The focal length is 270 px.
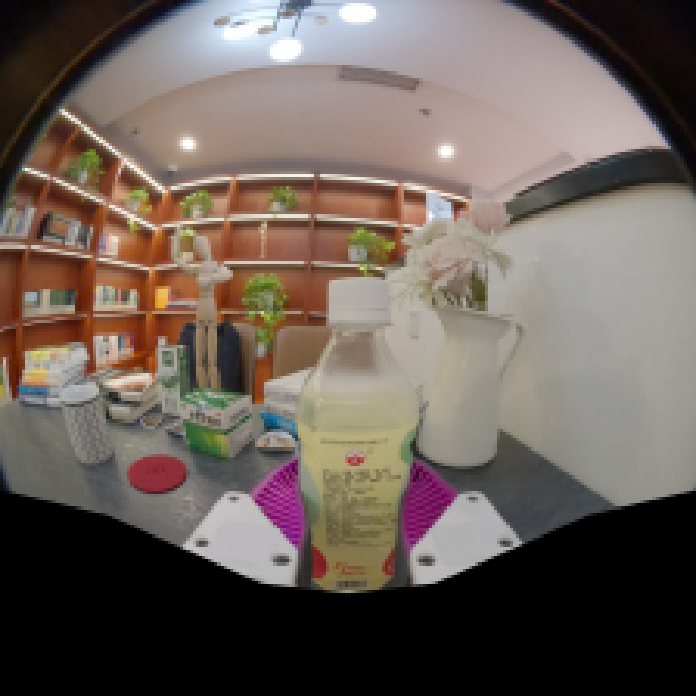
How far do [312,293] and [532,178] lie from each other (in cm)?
240.8

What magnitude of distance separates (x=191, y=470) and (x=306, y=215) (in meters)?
2.290

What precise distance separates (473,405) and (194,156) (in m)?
2.830

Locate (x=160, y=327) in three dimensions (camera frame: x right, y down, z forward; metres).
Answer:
(-1.976, -0.195, 2.318)

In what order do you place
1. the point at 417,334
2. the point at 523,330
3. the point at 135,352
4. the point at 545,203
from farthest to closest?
the point at 135,352, the point at 417,334, the point at 523,330, the point at 545,203

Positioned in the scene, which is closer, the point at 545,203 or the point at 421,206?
the point at 545,203

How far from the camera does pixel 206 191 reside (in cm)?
214.3

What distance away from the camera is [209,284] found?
0.398 metres

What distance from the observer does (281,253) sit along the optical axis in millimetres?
2302

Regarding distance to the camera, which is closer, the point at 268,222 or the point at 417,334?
the point at 417,334

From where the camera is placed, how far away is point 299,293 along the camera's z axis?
2.370 metres

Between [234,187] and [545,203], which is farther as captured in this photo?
[234,187]

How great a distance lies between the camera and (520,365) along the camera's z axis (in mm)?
402

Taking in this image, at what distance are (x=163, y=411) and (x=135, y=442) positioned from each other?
4.75 inches

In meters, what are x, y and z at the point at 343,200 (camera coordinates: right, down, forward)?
(-0.061, -1.394, 2.328)

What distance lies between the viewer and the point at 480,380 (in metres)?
0.307

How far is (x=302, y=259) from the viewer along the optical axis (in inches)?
91.74

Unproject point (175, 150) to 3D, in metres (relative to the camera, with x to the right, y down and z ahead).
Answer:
(-1.574, -1.770, 1.521)

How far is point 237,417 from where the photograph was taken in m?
0.343

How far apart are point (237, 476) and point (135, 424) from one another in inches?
10.03

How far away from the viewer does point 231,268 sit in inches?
89.74

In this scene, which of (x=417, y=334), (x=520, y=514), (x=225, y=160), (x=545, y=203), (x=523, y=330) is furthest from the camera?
(x=225, y=160)

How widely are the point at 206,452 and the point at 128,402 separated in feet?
0.743
